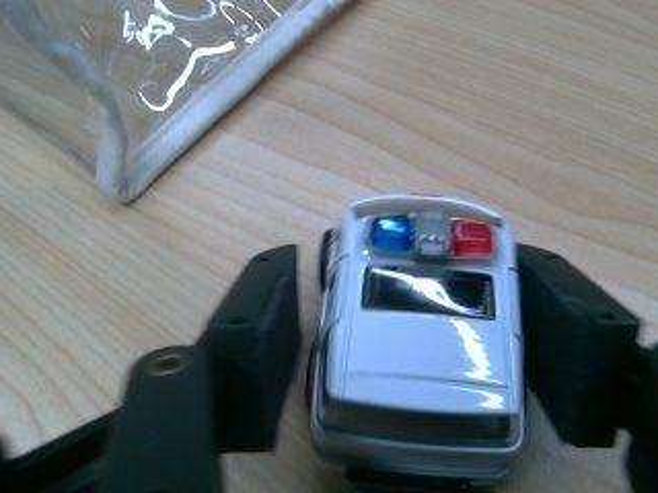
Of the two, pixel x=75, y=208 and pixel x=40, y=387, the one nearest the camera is pixel x=40, y=387.
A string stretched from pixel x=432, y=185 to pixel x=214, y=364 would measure eighty-nine millimetres.
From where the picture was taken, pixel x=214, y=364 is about sixty-seven millimetres away.
